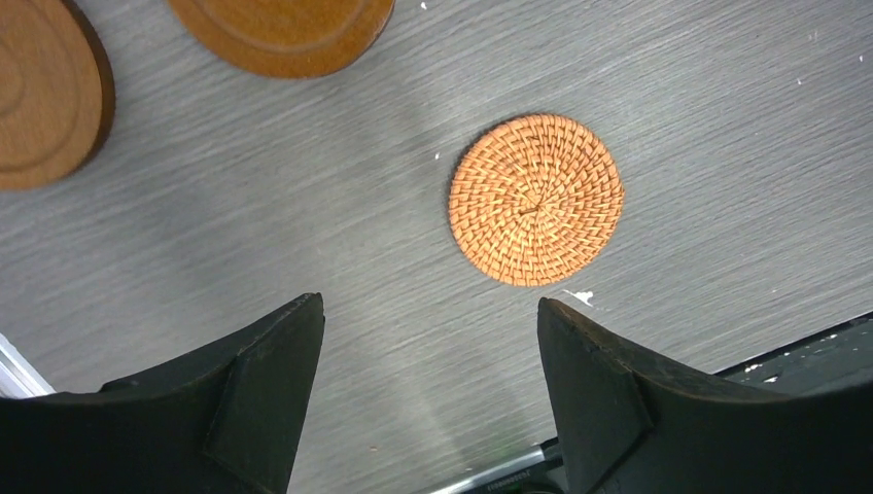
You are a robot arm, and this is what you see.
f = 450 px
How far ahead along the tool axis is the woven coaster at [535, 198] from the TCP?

roughly 100 millimeters

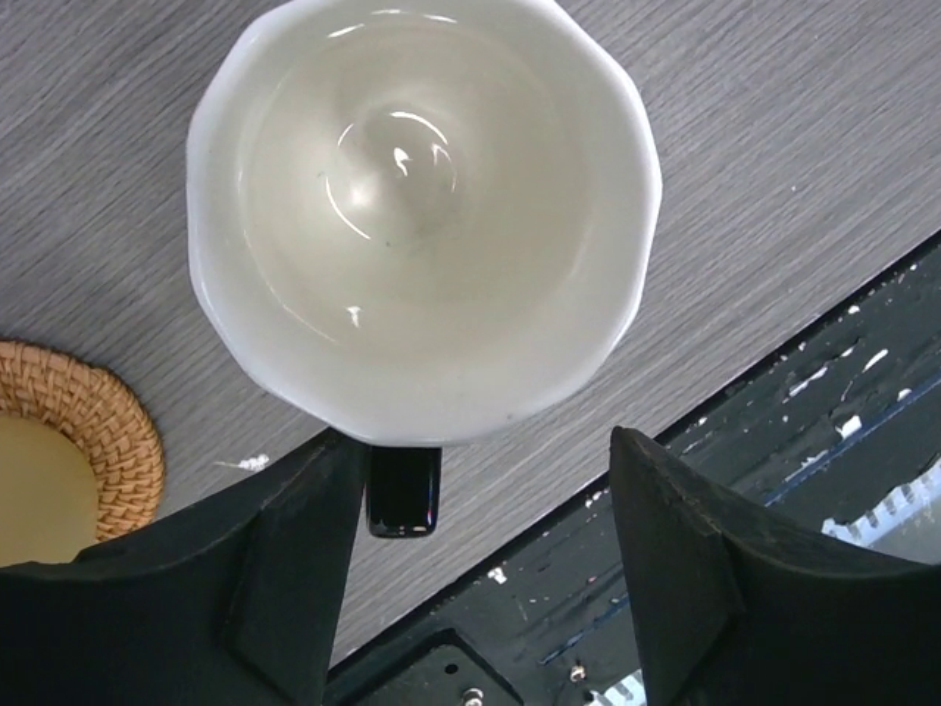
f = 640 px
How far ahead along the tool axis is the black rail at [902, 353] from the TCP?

roughly 105 millimeters

